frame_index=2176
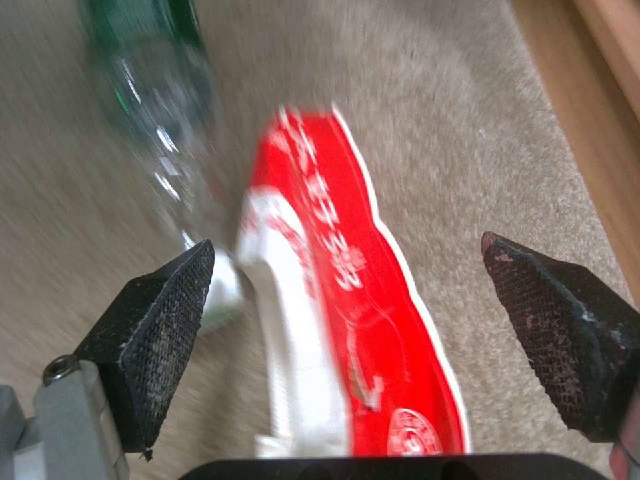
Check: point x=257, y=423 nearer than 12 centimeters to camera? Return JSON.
{"estimate": false}
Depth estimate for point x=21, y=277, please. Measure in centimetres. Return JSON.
{"estimate_cm": 16.4}
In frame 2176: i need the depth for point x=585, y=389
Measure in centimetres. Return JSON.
{"estimate_cm": 7.6}
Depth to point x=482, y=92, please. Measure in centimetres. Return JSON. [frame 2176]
{"estimate_cm": 31.9}
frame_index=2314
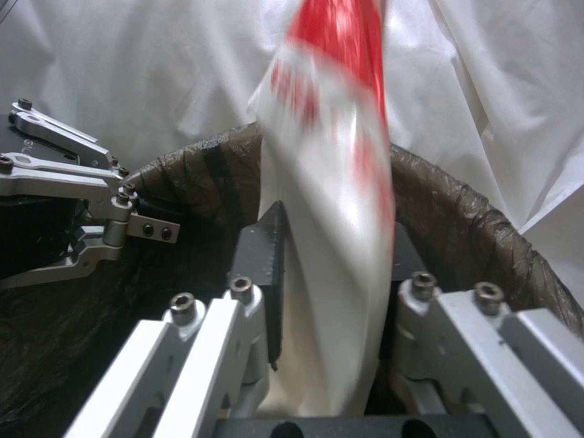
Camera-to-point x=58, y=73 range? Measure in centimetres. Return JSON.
{"estimate_cm": 25.9}
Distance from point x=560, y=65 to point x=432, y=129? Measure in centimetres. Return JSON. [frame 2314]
{"estimate_cm": 13.0}
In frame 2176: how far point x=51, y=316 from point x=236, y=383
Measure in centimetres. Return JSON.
{"estimate_cm": 9.6}
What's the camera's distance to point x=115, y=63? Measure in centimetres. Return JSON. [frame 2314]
{"estimate_cm": 28.0}
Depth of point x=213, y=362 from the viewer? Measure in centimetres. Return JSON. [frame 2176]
{"estimate_cm": 17.9}
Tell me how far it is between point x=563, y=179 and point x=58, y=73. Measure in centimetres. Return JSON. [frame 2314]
{"estimate_cm": 50.6}
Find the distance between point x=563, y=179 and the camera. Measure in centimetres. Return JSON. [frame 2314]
{"estimate_cm": 31.4}
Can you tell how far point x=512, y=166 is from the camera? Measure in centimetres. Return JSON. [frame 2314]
{"estimate_cm": 31.7}
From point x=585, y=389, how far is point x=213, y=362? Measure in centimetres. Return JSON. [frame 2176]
{"estimate_cm": 16.1}
